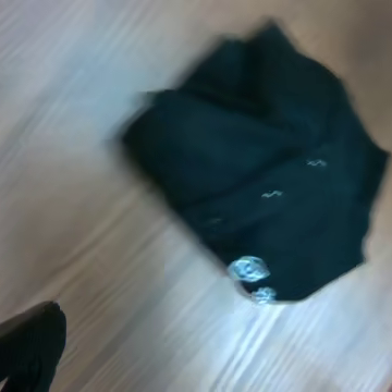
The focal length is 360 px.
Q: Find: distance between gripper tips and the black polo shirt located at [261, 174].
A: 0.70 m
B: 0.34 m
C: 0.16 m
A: C
